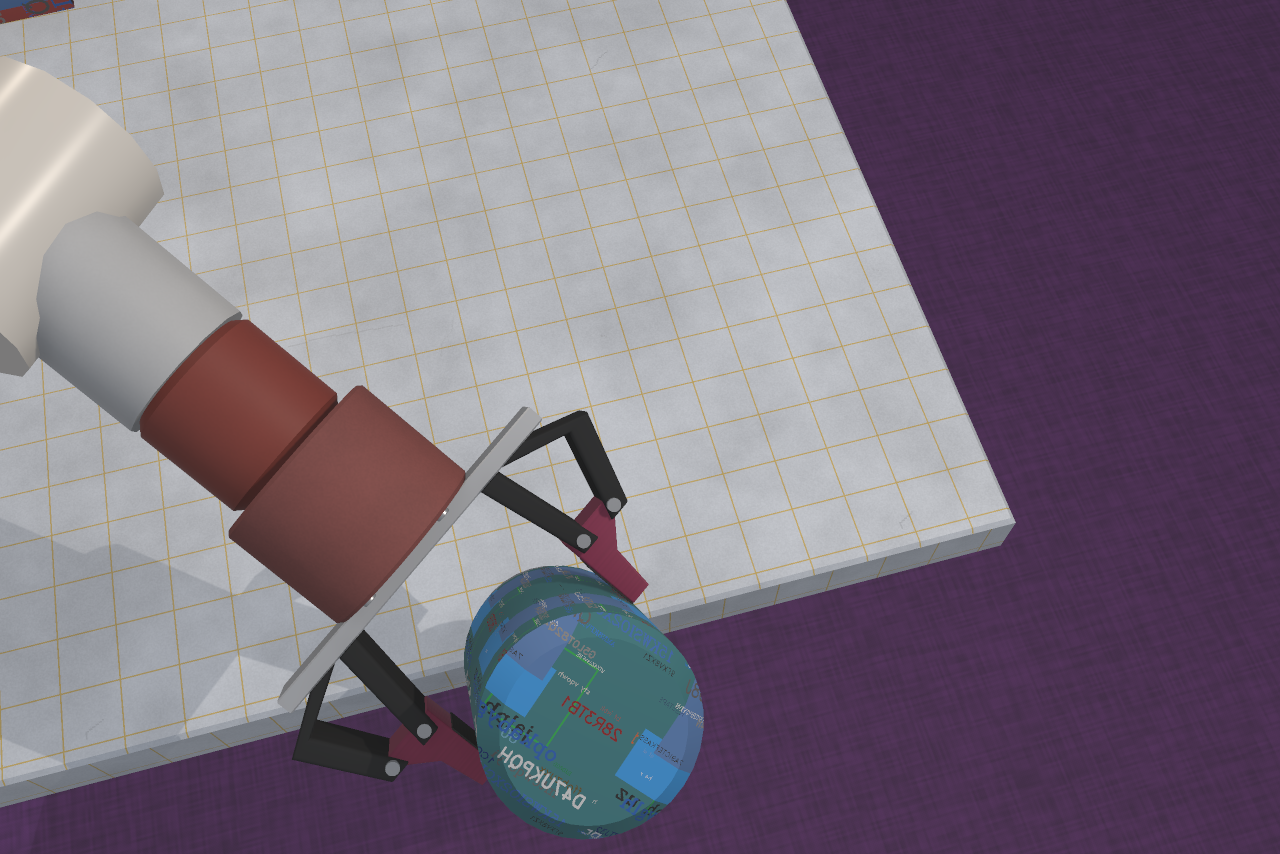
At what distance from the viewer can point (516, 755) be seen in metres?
0.349

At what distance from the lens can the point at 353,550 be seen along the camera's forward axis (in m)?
0.366

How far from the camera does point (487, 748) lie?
351mm

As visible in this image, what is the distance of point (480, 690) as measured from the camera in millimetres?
360

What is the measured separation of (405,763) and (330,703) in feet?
0.404

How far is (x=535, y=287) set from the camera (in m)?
0.587

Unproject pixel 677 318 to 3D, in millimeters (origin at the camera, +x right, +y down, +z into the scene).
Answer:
(17, -50, 578)

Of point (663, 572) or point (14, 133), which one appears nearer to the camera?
point (14, 133)

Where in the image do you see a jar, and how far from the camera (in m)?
(579, 704), 0.352 m

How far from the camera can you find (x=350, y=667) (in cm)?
38.5

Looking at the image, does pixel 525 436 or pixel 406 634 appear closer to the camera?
pixel 525 436

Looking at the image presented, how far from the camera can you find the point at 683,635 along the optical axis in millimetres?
1223

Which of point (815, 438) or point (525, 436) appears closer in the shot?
point (525, 436)

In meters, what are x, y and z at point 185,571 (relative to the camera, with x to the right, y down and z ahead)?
(-0.191, 0.061, 0.523)

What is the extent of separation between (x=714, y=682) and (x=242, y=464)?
887 mm

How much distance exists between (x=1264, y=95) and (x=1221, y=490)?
0.556m

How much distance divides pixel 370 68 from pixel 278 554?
35.9cm

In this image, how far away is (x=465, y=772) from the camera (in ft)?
1.297
